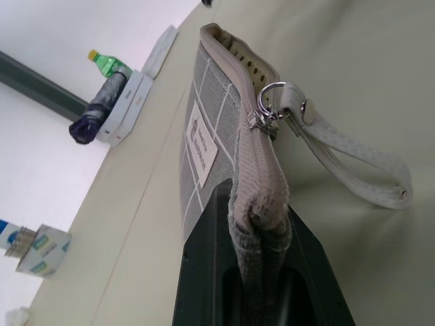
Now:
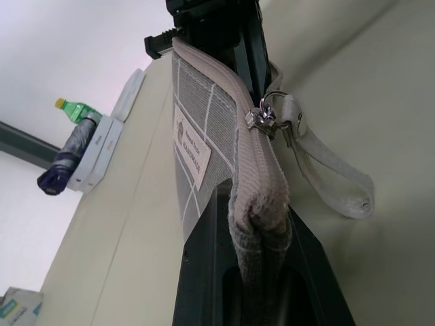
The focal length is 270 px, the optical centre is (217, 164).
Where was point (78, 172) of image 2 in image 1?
[107, 124]
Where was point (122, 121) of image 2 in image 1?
[151, 78]
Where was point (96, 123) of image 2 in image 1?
[127, 78]
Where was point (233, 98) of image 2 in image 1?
moved
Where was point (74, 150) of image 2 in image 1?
[104, 102]
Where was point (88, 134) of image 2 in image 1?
[118, 87]
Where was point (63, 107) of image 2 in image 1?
[95, 60]
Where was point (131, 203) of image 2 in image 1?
[158, 154]
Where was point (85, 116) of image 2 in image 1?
[117, 70]
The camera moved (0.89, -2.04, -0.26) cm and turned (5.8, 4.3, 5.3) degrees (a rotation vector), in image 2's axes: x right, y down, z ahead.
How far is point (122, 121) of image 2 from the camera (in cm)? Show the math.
Same point in image 1: (151, 78)
Lens distortion: small
Corrected for the turn = (151, 78) rotated by (-5.8, -4.3, -5.3) degrees = (125, 113)
Disparity in y = 113 − 121 = -8 px, too small to triangulate
Estimated depth ≈ 65.3 cm
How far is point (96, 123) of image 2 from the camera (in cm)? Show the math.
Same point in image 1: (127, 78)
Lens distortion: small
Corrected for the turn = (127, 78) rotated by (-5.8, -4.3, -5.3) degrees = (100, 115)
Disparity in y = 115 − 123 = -8 px, too small to triangulate
Estimated depth ≈ 60.4 cm
